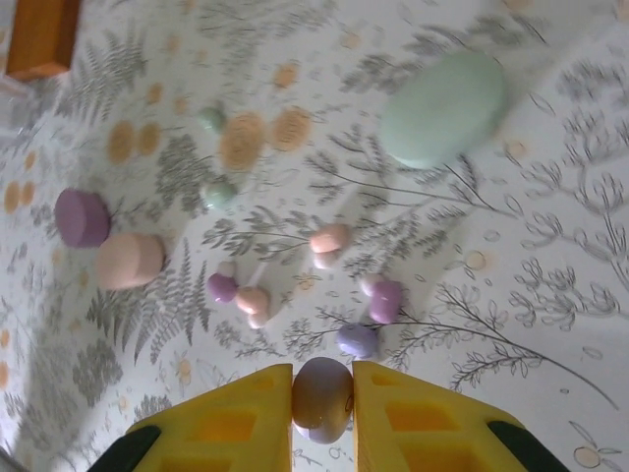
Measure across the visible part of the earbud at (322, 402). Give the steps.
True size ≈ 1.8 cm
Edge pixels: (322, 357), (322, 442)
Apparent size = 442 − 357 = 85 px
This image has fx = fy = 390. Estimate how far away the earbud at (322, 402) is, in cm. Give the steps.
Depth = focal length × true size ÷ apparent size = 390 × 1.8 ÷ 85 = 8.3 cm
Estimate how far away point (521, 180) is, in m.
0.176
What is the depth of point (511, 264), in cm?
17.5
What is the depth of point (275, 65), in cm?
25.9
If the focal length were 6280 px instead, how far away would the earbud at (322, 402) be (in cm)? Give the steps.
Depth = focal length × true size ÷ apparent size = 6280 × 1.8 ÷ 85 = 133.0 cm
